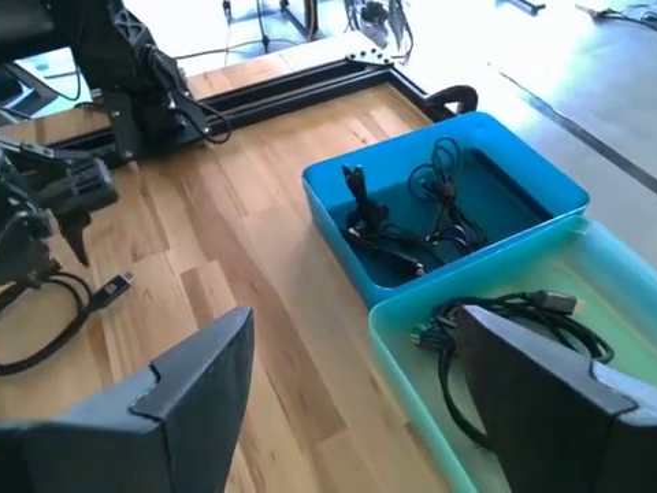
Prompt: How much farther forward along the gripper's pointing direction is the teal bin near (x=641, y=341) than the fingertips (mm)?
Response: 263 millimetres or so.

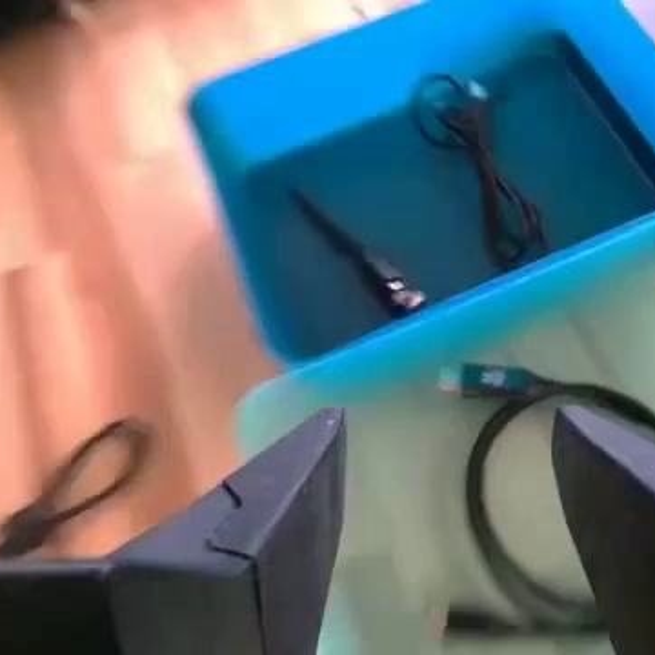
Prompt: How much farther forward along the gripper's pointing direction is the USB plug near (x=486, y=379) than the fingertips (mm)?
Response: 191 millimetres or so.

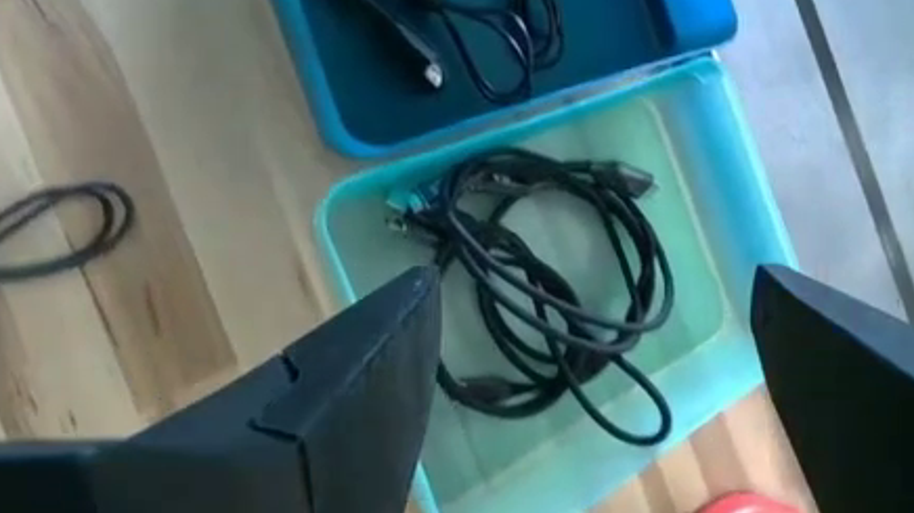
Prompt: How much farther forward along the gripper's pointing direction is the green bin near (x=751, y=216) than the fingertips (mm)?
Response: 299 millimetres or so.

